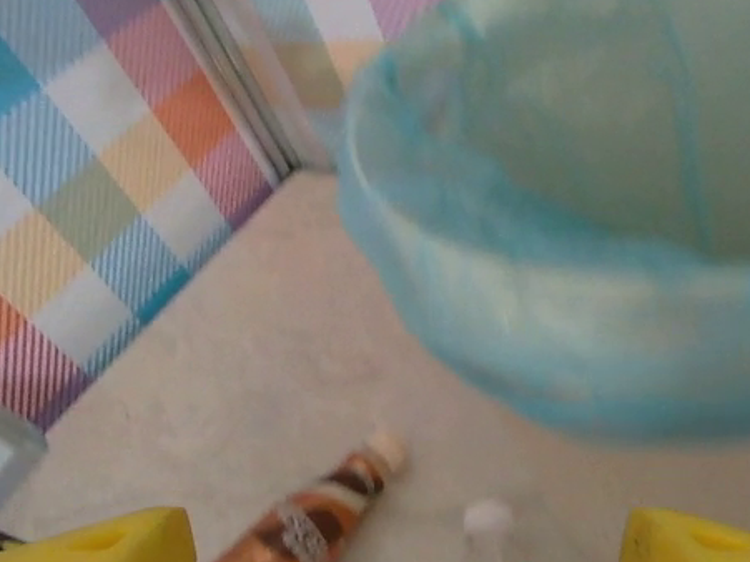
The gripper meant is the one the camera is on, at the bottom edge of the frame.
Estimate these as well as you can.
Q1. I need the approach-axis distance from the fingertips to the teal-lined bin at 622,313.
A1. around 8 cm

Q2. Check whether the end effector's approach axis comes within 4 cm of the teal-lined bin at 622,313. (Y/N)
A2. N

